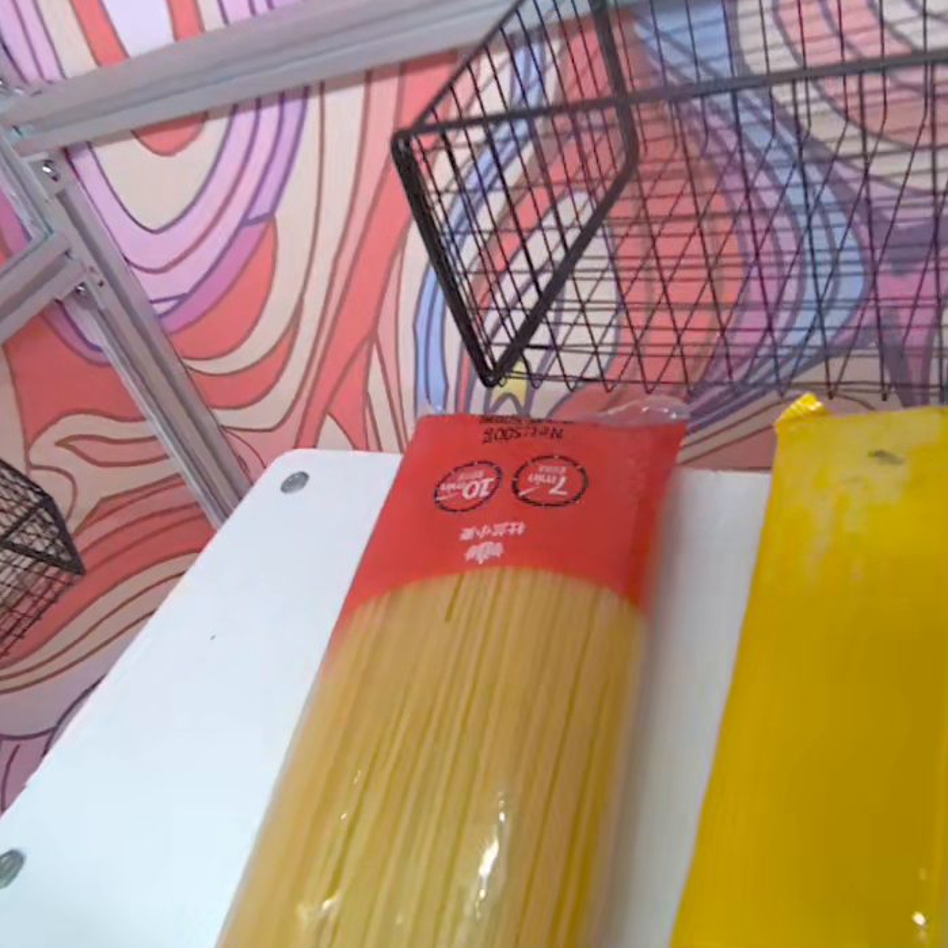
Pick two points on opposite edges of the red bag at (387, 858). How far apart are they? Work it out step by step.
Real size ≈ 7.4 cm
Endpoints: (258, 836), (601, 896)
Apparent size = √((601 − 258)² + (896 − 836)²) = 348 px
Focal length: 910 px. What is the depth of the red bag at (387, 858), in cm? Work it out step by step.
Depth = focal length × real size / apparent size = 910 × 7.4 / 348 = 19.4 cm
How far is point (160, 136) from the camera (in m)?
0.582
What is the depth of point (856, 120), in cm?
37.9
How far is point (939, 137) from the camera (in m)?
0.369
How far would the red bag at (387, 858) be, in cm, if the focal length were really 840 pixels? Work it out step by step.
Depth = focal length × real size / apparent size = 840 × 7.4 / 348 = 17.9 cm
